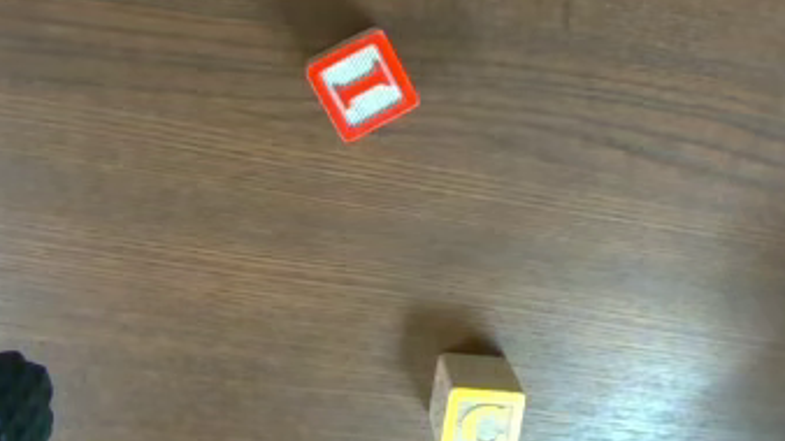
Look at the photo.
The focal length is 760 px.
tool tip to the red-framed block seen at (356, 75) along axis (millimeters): 172
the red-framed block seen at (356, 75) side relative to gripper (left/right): left
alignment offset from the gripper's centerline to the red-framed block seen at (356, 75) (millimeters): left 22, down 28
